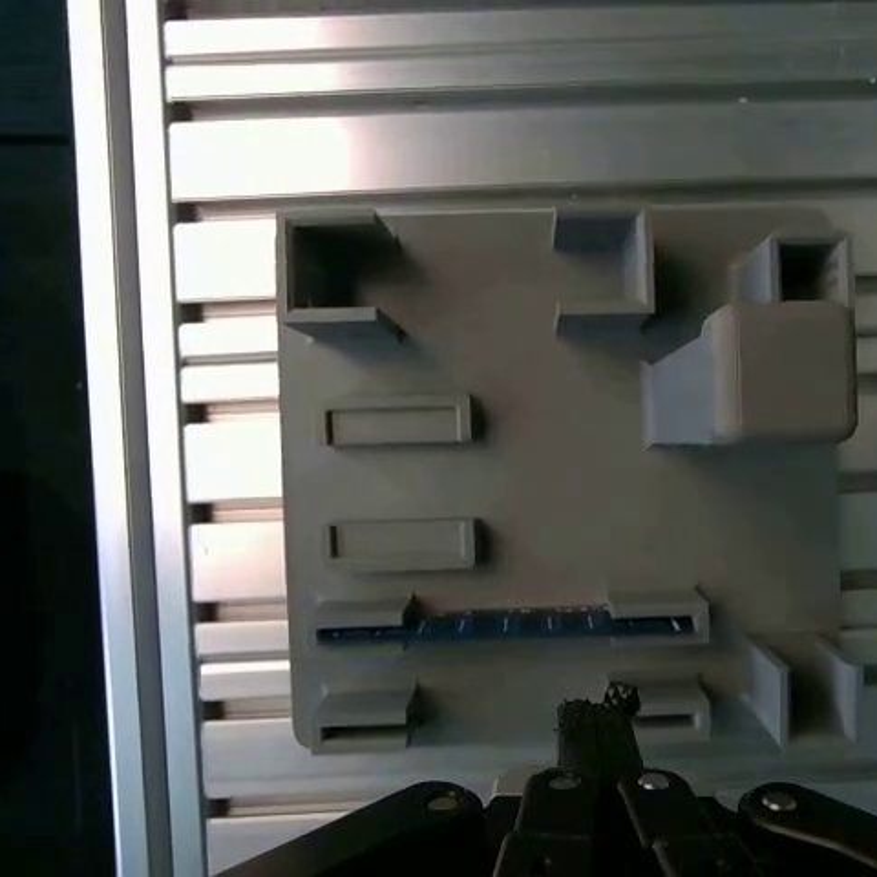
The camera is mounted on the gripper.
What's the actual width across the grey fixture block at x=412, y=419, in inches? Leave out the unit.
0.7
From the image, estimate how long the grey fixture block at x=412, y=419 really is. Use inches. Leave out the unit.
2.2
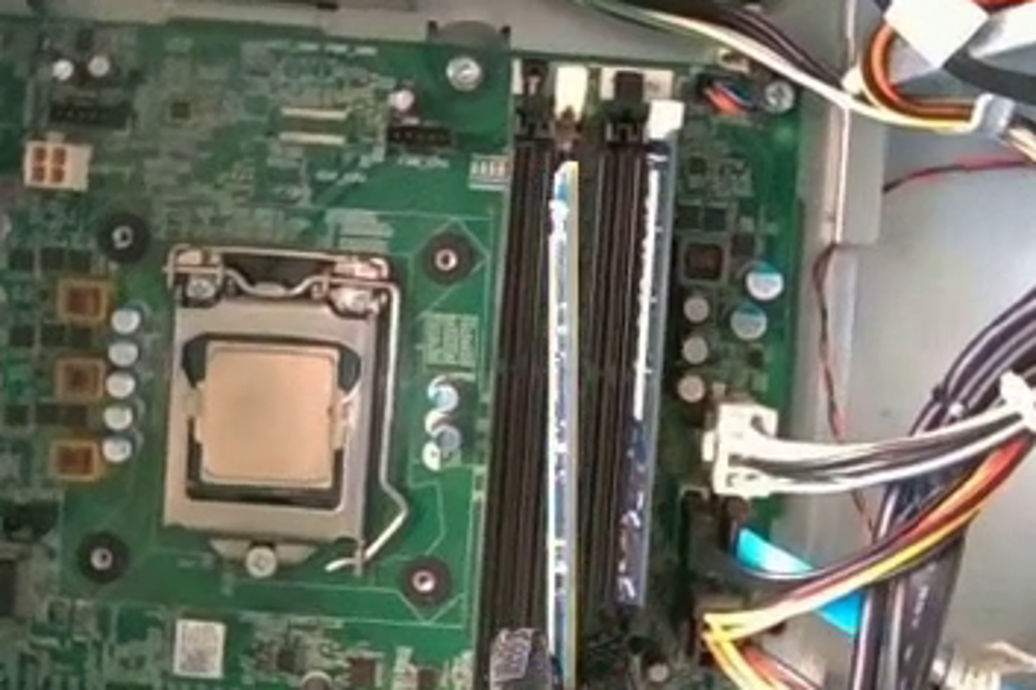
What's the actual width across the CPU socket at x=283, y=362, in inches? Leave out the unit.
1.9
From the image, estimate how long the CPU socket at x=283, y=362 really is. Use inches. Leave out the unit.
2.8
